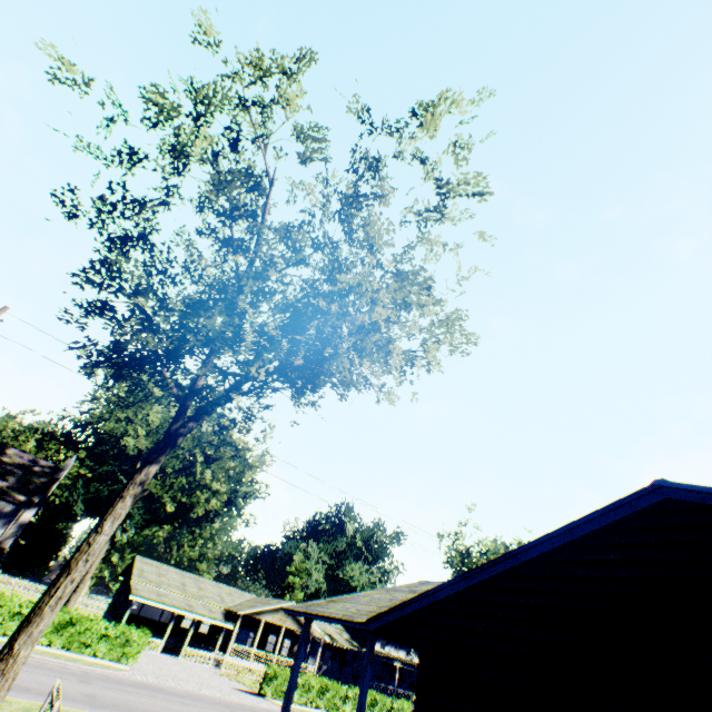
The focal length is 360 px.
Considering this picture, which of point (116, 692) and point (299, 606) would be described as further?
point (116, 692)

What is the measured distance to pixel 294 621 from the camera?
126ft

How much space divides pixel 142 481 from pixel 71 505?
61335mm

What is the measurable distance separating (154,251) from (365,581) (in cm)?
7100

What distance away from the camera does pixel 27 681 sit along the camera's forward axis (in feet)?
47.9

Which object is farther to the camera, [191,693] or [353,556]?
[353,556]

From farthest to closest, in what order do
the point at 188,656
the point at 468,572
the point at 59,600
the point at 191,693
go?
the point at 188,656 → the point at 191,693 → the point at 59,600 → the point at 468,572

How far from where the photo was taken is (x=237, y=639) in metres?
38.1

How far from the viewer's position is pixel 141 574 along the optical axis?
121 ft

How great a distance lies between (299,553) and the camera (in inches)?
2576

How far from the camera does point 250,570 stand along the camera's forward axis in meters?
75.2

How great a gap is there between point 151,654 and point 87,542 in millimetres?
31454

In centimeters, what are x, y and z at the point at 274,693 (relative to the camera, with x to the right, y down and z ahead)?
(-610, 2519, 2656)

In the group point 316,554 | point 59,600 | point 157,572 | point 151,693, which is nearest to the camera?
point 59,600

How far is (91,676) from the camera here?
18094 mm

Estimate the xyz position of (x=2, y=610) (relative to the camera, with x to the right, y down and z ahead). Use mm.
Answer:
(-20588, 14817, 20750)

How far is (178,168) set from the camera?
10.2 m

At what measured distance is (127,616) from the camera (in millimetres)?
33812

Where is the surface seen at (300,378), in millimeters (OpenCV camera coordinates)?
(-2456, 1017, 15875)

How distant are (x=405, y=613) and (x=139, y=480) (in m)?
7.69

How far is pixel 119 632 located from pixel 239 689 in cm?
1033

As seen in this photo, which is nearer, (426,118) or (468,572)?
(468,572)

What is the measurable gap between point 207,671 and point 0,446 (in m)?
28.4
